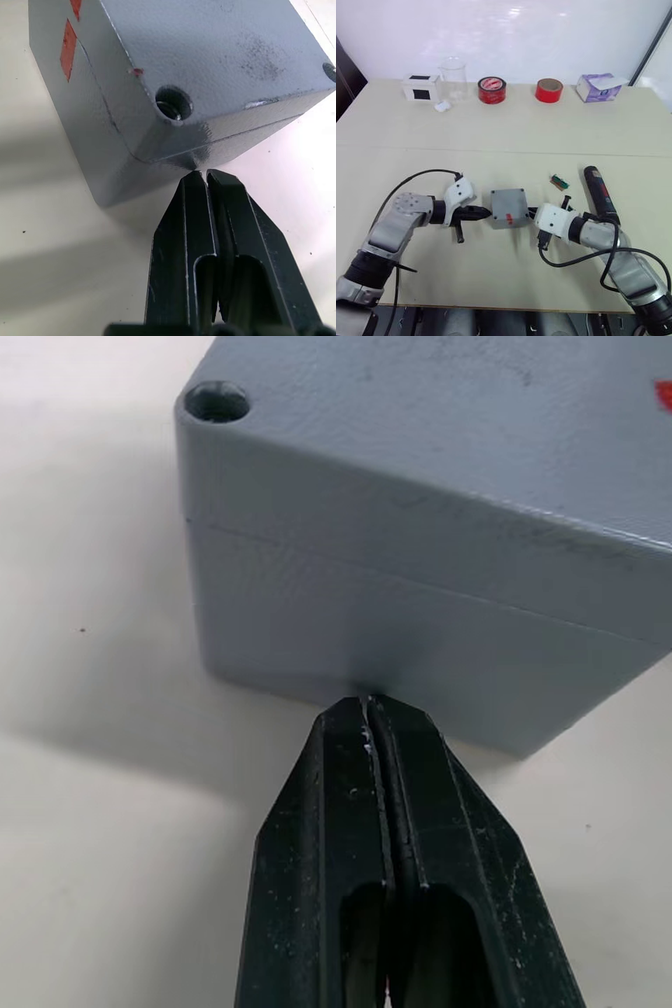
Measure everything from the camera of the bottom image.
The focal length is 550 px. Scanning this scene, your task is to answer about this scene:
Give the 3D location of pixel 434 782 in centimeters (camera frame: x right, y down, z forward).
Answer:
(1.2, 1.3, 6.8)

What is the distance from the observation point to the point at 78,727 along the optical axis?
96 mm

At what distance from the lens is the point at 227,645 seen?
9.0 centimetres

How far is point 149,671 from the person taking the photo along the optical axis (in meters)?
0.104

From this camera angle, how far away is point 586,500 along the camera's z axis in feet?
0.214

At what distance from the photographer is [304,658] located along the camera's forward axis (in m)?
0.091

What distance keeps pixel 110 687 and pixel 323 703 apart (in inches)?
1.59

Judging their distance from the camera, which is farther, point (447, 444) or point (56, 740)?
point (56, 740)

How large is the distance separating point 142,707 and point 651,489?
0.086 meters

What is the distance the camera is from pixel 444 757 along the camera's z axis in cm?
7.2

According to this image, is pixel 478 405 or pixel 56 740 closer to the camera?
pixel 478 405

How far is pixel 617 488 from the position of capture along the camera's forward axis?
6.7 cm

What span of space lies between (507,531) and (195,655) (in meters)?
0.064

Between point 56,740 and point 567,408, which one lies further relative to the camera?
point 56,740

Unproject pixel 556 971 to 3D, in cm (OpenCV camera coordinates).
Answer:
(2.1, 2.8, 5.3)

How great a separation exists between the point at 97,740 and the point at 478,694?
66 millimetres

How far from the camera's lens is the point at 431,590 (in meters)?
0.072

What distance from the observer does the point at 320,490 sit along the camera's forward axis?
2.57 inches

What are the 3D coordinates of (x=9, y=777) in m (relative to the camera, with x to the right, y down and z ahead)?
(-0.055, 0.018, 0.090)

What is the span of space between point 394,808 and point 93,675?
0.213 feet

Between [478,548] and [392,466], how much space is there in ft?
0.049
